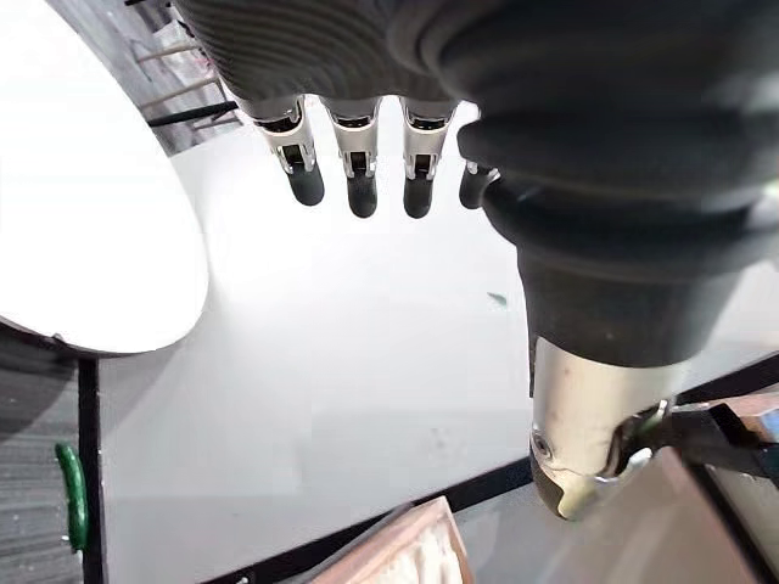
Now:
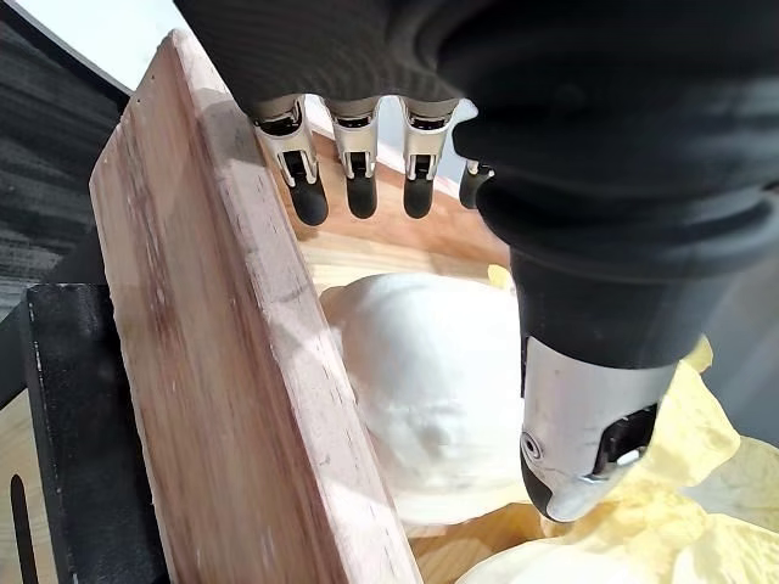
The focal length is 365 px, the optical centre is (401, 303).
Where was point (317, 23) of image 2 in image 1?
on the gripper
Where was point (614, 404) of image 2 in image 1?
on the gripper
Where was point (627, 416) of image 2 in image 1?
on the gripper
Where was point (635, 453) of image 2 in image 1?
on the gripper
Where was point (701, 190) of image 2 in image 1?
on the gripper
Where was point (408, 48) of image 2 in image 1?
on the gripper
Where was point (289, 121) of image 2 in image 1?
on the gripper
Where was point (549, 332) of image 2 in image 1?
on the gripper
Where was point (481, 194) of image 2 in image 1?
on the gripper
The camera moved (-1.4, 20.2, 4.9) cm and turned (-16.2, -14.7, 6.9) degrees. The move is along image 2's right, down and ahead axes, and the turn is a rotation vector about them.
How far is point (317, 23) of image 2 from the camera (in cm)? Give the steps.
Match in image 1: it moves with the camera, so can't triangulate
Estimated depth ~ 6.3 cm
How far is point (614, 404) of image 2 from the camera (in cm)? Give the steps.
Match in image 1: it moves with the camera, so can't triangulate
Estimated depth ~ 6.8 cm
